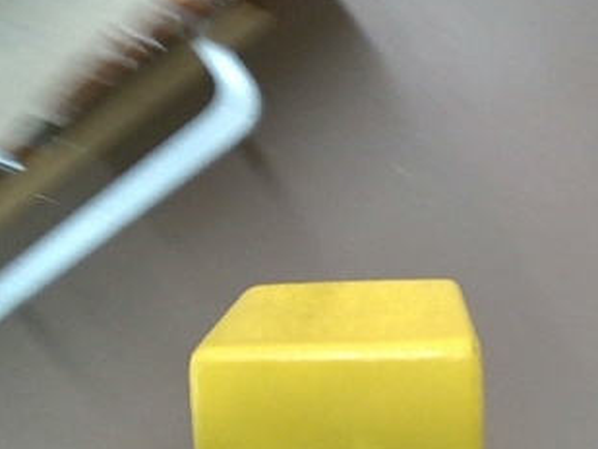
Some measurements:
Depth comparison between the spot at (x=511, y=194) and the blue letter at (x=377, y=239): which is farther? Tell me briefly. I'd need a view that shows the blue letter, and this one doesn't.
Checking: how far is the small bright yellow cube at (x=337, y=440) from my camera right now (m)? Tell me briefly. It's about 0.125 m away.
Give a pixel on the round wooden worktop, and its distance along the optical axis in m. I'd need a view that shows the round wooden worktop, and this one doesn't.
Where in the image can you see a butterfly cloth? I don't see a butterfly cloth.
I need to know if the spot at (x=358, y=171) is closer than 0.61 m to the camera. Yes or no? yes
